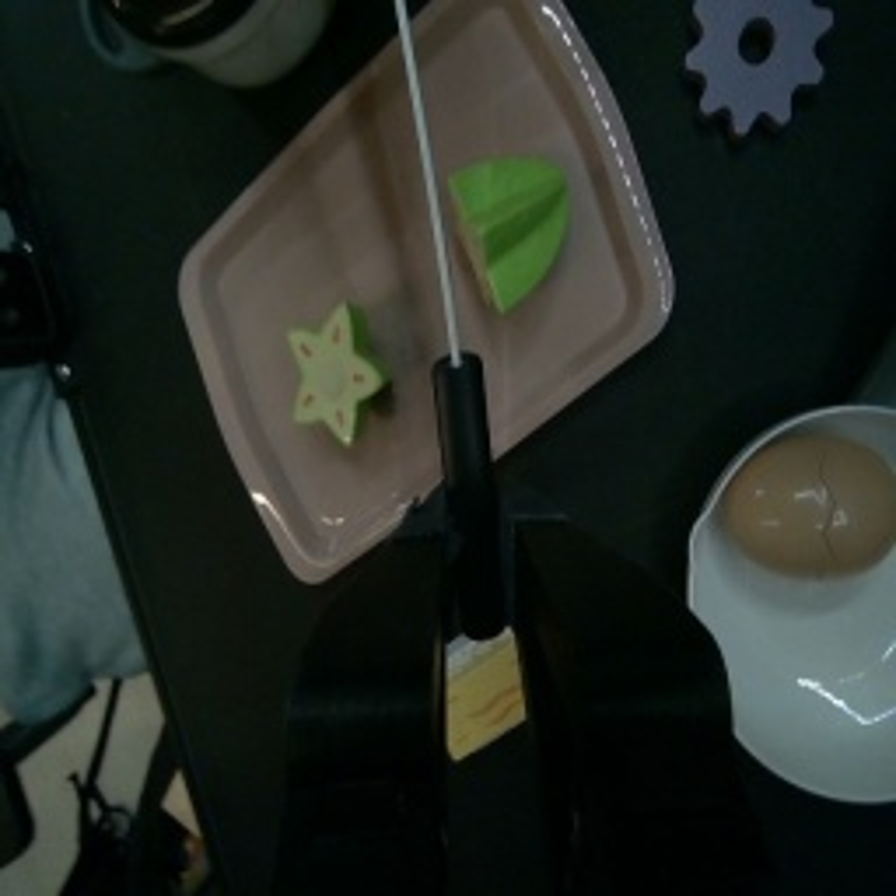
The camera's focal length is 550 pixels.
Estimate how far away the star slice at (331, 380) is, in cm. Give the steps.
Physical size ~ 4.0 cm
Edges: (295, 396), (376, 361)
Size in pixels = sqrt((376 - 295)**2 + (396 - 361)**2) = 88 px
Distance from the camera = focal length * physical size / size in pixels = 550 * 4.0 / 88 = 25.0 cm
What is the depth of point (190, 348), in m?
0.297
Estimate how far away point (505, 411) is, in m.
0.255
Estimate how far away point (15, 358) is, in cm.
29.7
